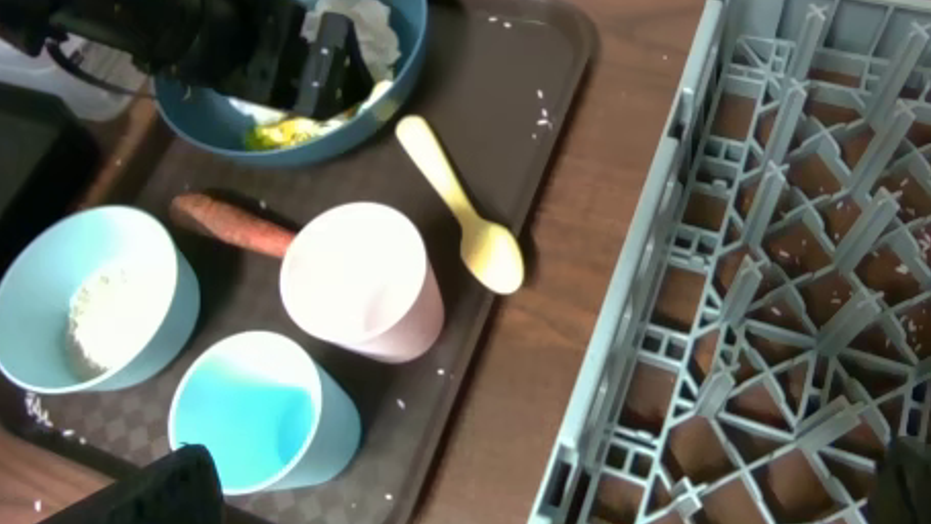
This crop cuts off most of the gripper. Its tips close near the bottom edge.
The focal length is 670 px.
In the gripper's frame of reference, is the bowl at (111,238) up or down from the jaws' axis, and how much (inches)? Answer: 3.8 inches down.
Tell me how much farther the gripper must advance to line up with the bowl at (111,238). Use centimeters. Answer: 32.0 centimeters.
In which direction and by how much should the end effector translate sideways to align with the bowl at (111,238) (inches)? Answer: 10.9 inches left.
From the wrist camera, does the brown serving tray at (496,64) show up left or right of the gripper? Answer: Left.
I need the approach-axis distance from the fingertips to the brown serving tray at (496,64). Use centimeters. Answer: 43.3 centimeters.
